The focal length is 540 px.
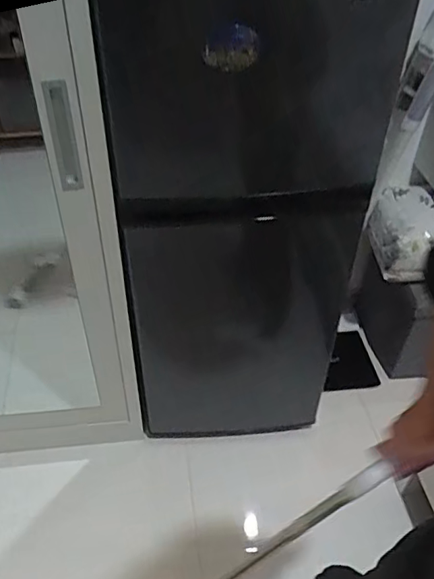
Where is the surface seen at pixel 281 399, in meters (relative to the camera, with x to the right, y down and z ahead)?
(0.204, 0.352, 1.710)

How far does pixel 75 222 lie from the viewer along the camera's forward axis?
1.21m

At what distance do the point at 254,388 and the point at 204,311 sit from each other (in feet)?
1.14

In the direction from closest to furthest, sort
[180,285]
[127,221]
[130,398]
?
1. [127,221]
2. [180,285]
3. [130,398]

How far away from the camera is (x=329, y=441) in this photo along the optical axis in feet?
5.39

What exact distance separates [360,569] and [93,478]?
78.1 cm

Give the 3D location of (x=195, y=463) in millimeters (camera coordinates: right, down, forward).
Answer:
(-66, 528, 1587)

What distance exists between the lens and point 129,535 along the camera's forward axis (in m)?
1.46

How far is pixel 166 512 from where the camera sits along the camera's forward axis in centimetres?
151.0

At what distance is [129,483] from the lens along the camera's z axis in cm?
154.3

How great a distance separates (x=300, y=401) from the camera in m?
1.70

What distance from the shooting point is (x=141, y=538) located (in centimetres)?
146.9

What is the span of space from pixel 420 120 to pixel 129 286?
0.85m

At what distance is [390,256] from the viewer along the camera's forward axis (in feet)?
5.04

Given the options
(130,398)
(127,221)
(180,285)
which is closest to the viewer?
(127,221)

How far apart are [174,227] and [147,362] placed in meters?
0.52

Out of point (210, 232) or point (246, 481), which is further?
point (246, 481)

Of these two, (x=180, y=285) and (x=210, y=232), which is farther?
(x=180, y=285)

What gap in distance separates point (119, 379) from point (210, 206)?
25.08 inches

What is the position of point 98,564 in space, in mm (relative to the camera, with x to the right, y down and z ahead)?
(-328, 765, 1407)

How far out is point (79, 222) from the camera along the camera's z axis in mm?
1208

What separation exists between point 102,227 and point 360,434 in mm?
1004

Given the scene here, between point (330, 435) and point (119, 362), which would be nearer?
point (119, 362)
